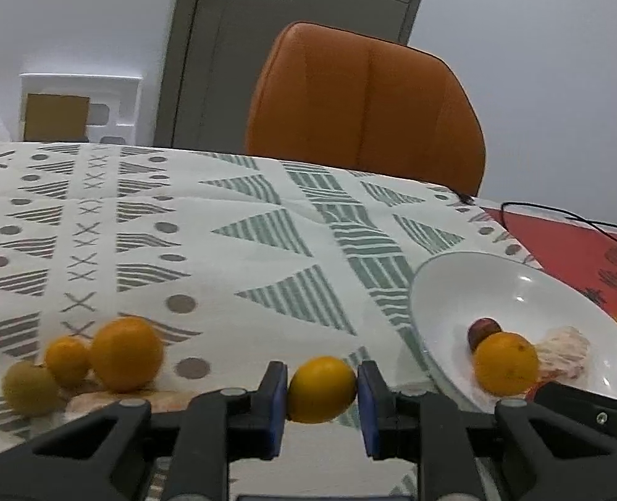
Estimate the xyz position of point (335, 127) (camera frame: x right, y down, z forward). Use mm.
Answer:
(45, -209, 760)

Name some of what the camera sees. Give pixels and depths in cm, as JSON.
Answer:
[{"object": "yellow-green fruit", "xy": [31, 389], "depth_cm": 17.4}, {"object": "white plate", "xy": [478, 277], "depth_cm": 33.8}, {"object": "dark red fruit", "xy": [484, 330], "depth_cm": 28.2}, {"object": "small orange citrus fruit", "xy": [322, 390], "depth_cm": 12.9}, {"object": "orange chair", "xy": [367, 111], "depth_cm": 79.8}]

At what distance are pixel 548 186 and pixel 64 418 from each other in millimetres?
1126

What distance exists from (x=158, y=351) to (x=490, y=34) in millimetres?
1369

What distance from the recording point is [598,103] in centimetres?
85.8

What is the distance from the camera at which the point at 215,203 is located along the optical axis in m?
0.389

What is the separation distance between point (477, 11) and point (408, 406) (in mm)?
1500

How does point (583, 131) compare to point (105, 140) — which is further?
point (105, 140)

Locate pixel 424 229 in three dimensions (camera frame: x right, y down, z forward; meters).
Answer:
(0.116, -0.022, 0.449)

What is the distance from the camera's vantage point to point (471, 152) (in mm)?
814

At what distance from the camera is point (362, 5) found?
1526 mm

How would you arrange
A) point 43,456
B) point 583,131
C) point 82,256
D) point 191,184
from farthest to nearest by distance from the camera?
point 583,131 → point 191,184 → point 82,256 → point 43,456

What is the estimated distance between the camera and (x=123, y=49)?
54.86 inches

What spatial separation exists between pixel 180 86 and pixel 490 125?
104.7 cm

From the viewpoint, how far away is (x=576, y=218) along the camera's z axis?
26.83 inches

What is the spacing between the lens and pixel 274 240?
35.9 cm

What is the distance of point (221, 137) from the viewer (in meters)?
1.667

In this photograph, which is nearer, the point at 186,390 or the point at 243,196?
the point at 186,390
